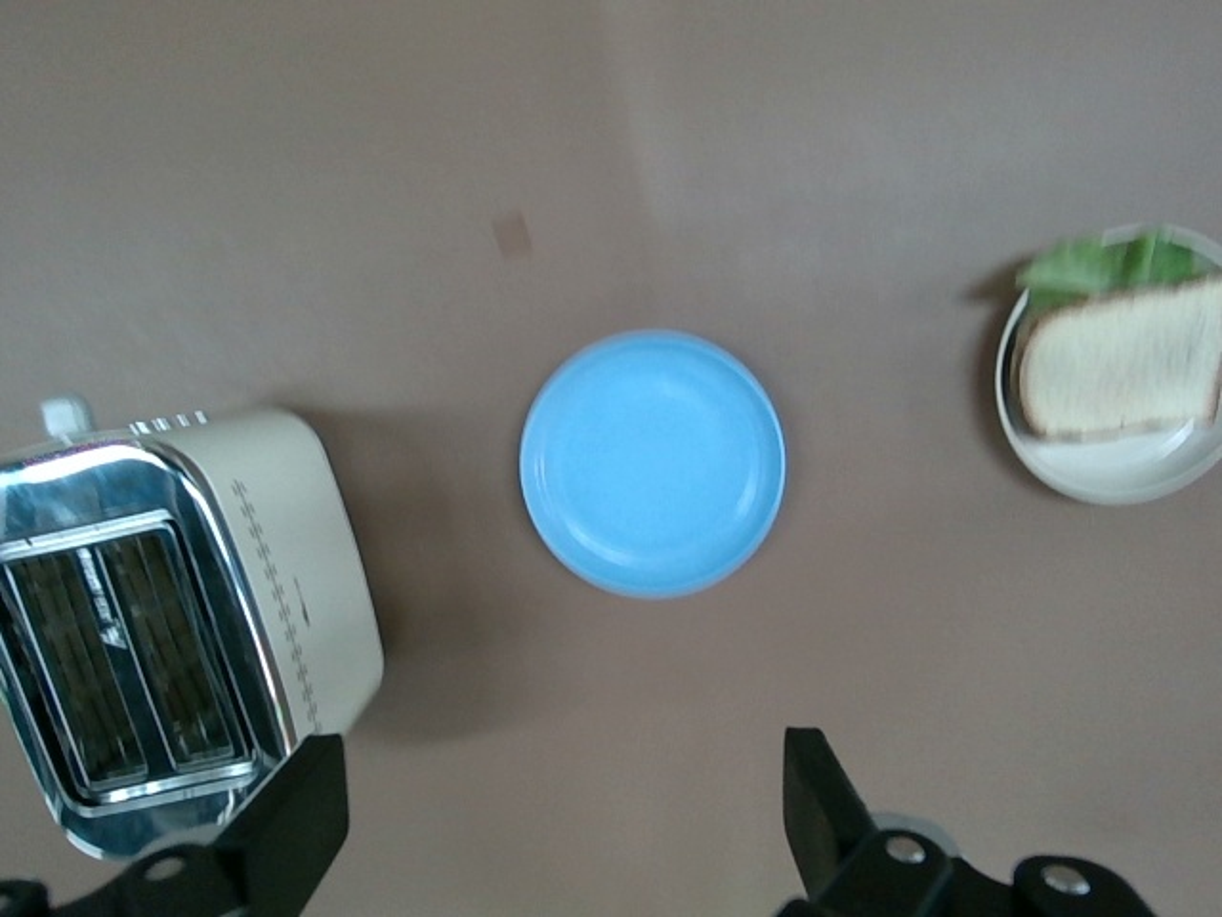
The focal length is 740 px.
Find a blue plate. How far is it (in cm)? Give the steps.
Pixel: (652, 469)
Edge pixels: (652, 333), (652, 597)
Size in pixels = 597 − 333 = 264 px
Actual size ≈ 20.2 cm
Distance from the camera = focal length × actual size / size in pixels = 740 × 20.2 / 264 = 56.6 cm
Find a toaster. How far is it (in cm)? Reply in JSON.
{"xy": [188, 629], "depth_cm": 42.9}
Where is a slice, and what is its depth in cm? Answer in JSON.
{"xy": [1117, 363], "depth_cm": 54.6}
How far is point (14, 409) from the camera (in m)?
0.572
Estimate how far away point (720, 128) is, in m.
0.537
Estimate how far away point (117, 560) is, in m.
0.409
